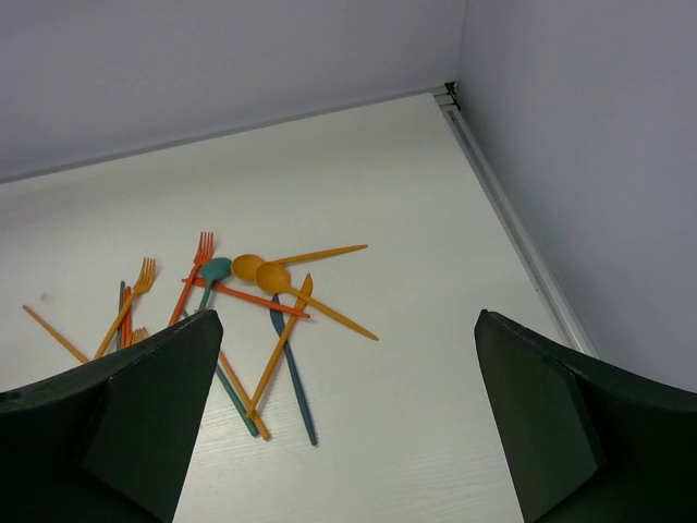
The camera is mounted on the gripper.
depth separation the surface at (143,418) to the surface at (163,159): 0.605 meters
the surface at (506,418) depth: 0.119 meters
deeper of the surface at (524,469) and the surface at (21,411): the surface at (524,469)
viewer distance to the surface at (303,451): 0.424 meters
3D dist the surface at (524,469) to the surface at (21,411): 0.108 meters
